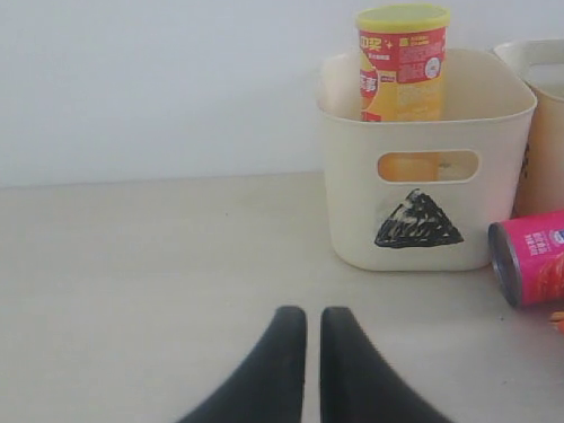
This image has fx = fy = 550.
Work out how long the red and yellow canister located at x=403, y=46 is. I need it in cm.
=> 8.8
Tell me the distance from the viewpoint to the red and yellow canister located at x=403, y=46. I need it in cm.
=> 39.6
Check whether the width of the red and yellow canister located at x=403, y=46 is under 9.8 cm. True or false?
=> True
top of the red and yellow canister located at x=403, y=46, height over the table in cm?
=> 21.3
